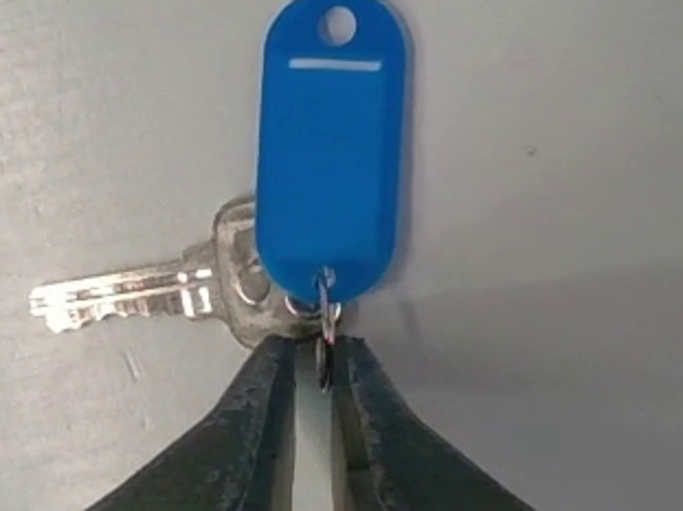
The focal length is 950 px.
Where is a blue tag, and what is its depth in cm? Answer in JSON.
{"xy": [330, 150], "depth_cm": 14.8}
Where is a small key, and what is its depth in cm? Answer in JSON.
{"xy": [200, 286], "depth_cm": 15.5}
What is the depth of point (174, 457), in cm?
9.6
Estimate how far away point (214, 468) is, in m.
0.092
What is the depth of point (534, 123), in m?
0.145
